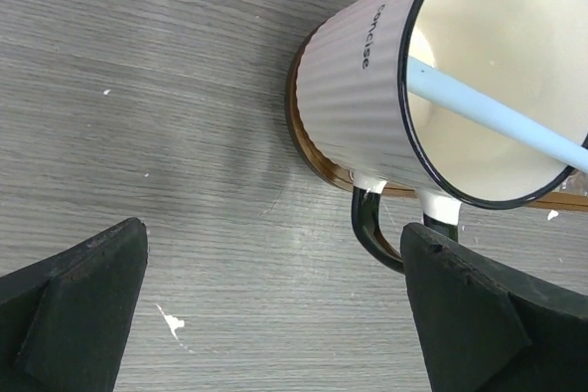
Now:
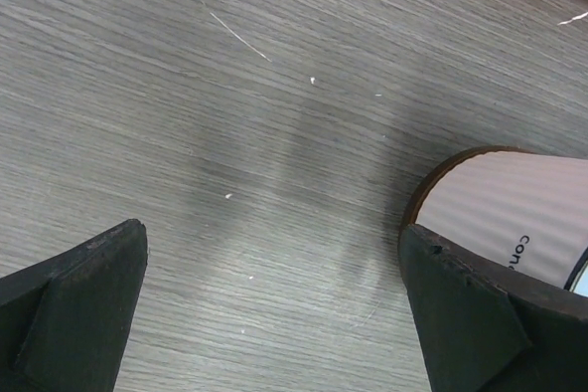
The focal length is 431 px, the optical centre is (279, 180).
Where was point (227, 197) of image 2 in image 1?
[106, 93]
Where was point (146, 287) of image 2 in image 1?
[34, 198]
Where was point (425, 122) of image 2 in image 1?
[297, 0]
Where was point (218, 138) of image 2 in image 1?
[84, 32]
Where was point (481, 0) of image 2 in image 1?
out of view
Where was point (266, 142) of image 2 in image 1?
[137, 32]
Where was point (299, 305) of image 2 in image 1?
[203, 198]
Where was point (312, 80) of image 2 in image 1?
out of view
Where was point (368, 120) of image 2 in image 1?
[239, 2]
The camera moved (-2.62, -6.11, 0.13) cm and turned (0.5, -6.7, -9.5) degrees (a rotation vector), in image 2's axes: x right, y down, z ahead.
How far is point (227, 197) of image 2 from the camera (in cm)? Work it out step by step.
Same point in image 1: (106, 93)
Lens distortion: small
Without the rotation = (106, 93) rotated by (-0.5, 6.7, 9.5) degrees = (178, 78)
Parallax in y = 78 − 197 = -119 px
Pixels from centre = 78 − 180 = -102 px
Depth = (focal length × move down − pixels from centre × move ahead) ÷ parallax = (431 × (-6.11) − (-102) × 0.13) ÷ (-119) = (-2633.41 − (-13.26)) ÷ (-119) = -2620.15 ÷ (-119) = 22.0 cm
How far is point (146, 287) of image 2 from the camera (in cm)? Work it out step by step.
Same point in image 1: (34, 198)
Lens distortion: small
Without the rotation = (34, 198) rotated by (-0.5, 6.7, 9.5) degrees = (97, 166)
Parallax in y = 166 − 287 = -121 px
Pixels from centre = 166 − 180 = -14 px
Depth = (focal length × move down − pixels from centre × move ahead) ÷ parallax = (431 × (-6.11) − (-14) × 0.13) ÷ (-121) = (-2633.41 − (-1.82)) ÷ (-121) = -2631.59 ÷ (-121) = 21.7 cm
